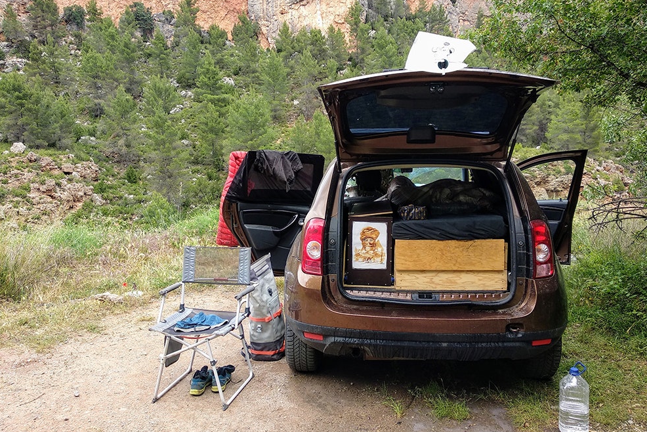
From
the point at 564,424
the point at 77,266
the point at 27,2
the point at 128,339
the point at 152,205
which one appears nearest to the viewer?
the point at 564,424

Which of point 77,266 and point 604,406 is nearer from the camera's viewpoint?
point 604,406

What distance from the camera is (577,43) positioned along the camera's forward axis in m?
4.96

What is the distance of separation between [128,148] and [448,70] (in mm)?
34205

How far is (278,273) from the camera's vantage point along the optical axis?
15.1 ft

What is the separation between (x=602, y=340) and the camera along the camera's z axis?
12.1 feet

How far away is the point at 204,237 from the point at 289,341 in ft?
17.8

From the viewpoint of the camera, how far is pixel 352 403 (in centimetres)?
286

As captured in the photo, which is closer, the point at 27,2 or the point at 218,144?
the point at 218,144

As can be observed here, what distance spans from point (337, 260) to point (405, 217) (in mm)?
664

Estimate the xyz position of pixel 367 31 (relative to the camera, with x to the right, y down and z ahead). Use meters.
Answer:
(4.66, -19.72, 48.11)

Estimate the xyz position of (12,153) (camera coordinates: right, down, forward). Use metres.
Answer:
(-19.88, -3.97, 28.99)

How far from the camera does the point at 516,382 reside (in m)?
3.04

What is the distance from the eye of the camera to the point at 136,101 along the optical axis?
38.3 m

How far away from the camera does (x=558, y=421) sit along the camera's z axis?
2.55 m

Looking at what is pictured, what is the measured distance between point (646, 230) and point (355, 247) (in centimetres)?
378

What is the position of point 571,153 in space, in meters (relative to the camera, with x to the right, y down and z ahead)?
(1.85, -0.46, 3.35)

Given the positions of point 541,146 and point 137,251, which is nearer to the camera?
point 137,251

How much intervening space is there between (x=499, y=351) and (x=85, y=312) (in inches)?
163

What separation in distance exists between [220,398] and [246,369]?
1.89 ft

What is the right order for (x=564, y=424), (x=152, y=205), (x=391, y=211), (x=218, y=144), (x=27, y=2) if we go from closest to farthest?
1. (x=564, y=424)
2. (x=391, y=211)
3. (x=152, y=205)
4. (x=218, y=144)
5. (x=27, y=2)

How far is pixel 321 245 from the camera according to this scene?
9.12 feet

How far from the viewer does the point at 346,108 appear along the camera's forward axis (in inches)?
112
